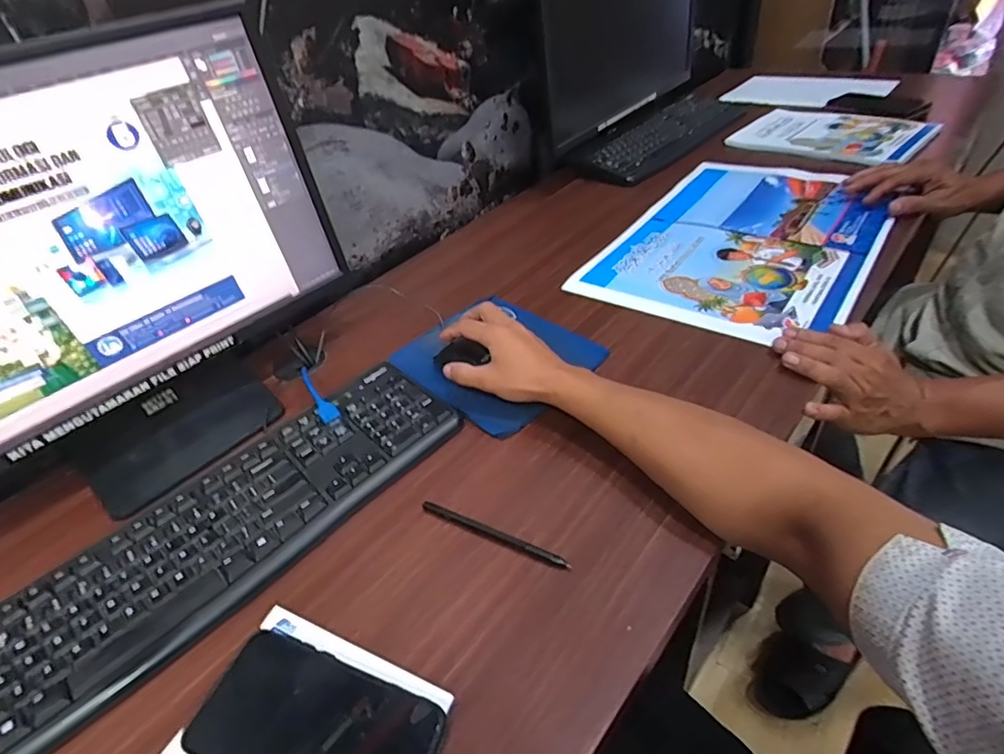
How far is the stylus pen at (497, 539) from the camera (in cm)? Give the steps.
Edges: (422, 503), (570, 567)
Actual span parallel to the image plane ≈ 13.2 cm
Span in the image = √((570 − 422)² + (567 − 503)²) = 161 px
Focal length ≈ 510 px
Depth = focal length × actual span ÷ span in the image = 510 × 13.2 ÷ 161 = 41.8 cm
